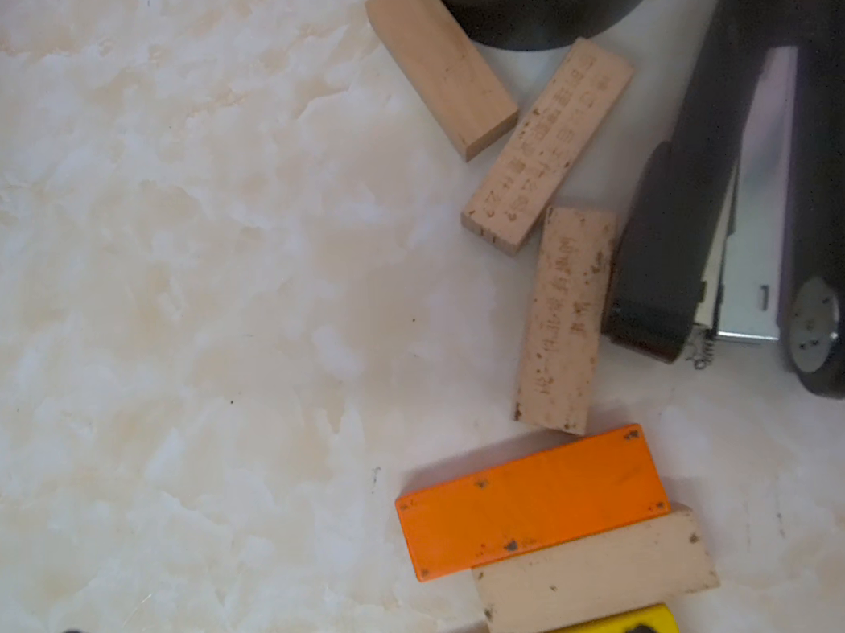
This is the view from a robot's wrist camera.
longest dimension the orange block at x=586, y=487
[centimeters] 8.9 cm
